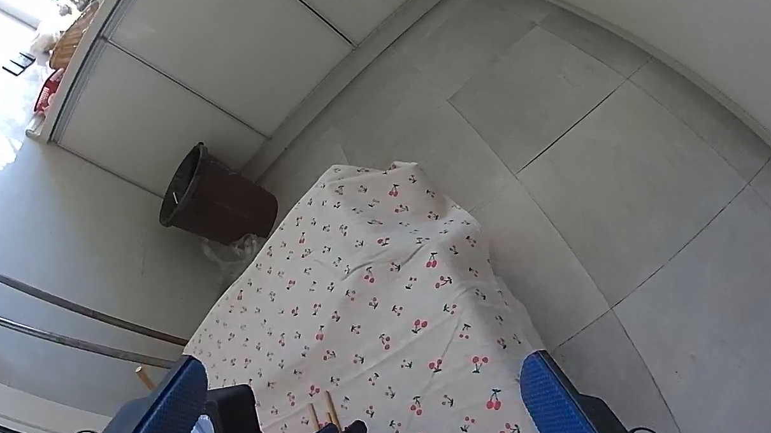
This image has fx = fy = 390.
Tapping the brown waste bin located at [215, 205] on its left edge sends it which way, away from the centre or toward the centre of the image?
Toward the centre

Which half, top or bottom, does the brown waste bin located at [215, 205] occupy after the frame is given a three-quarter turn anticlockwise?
Top

